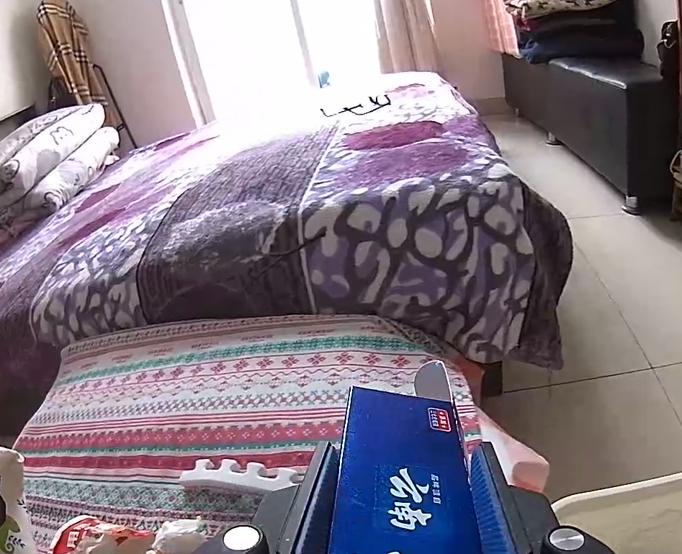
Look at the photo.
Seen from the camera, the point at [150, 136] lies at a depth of 259.4 centimetres.
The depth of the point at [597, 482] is 48.3 centimetres.
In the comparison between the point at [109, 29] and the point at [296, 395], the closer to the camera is the point at [296, 395].
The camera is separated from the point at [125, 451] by 39.5 centimetres.
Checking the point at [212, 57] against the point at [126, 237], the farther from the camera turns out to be the point at [212, 57].
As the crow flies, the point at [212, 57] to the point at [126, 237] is 218.0 centimetres.
